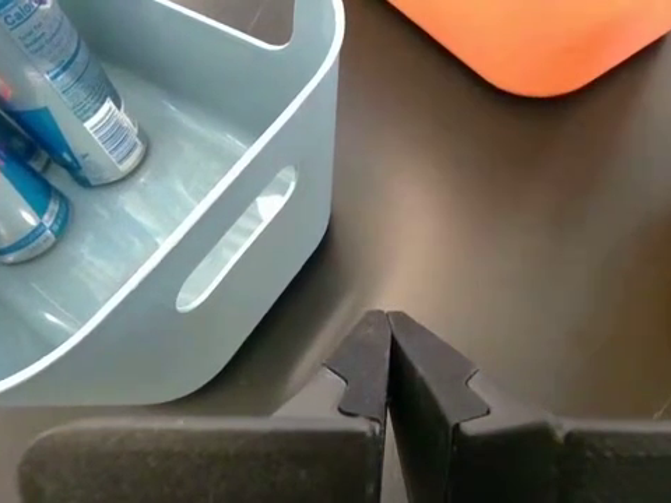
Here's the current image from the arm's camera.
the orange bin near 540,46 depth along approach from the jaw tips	183 millimetres.
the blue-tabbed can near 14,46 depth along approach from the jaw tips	130 millimetres.
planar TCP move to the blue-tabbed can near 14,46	163 millimetres to the left, then 76 millimetres up.
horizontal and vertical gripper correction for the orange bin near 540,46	100 millimetres to the right, then 80 millimetres up.
